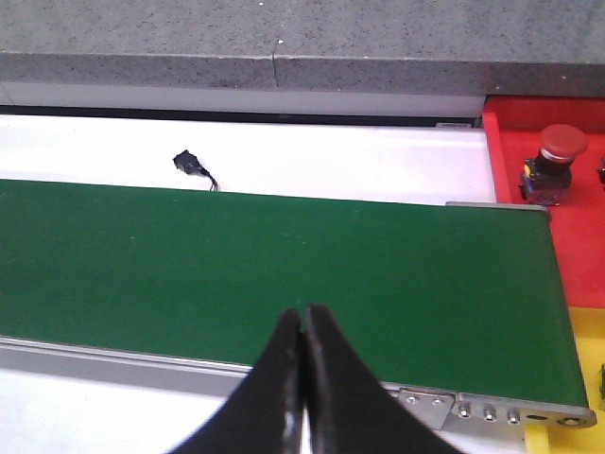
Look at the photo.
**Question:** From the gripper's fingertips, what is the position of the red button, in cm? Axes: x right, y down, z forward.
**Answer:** (21.4, -9.5, 27.2)

